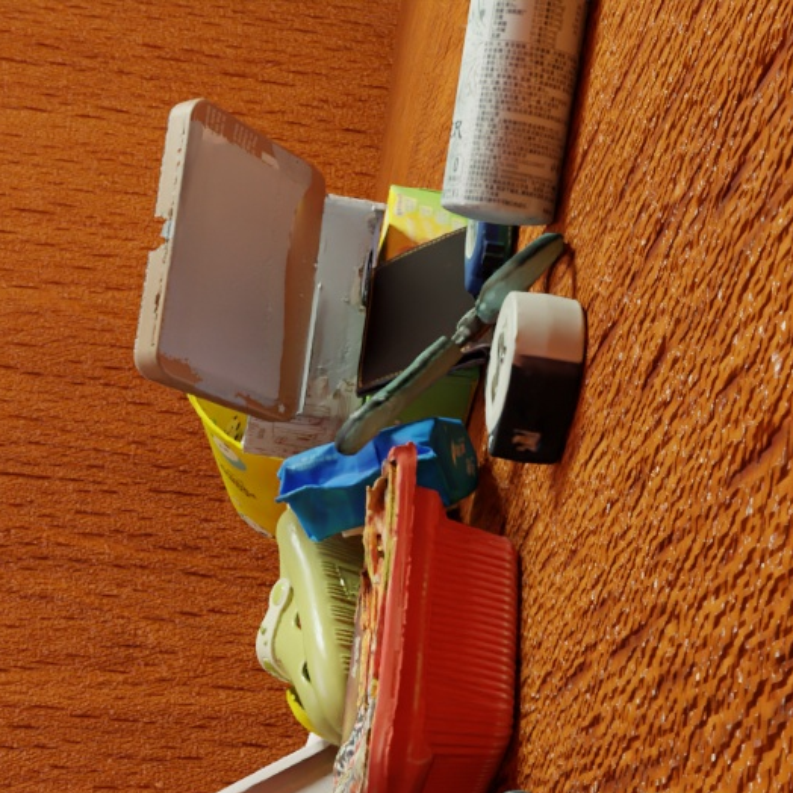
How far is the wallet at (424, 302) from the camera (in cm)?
88.2
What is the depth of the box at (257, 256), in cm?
94.3
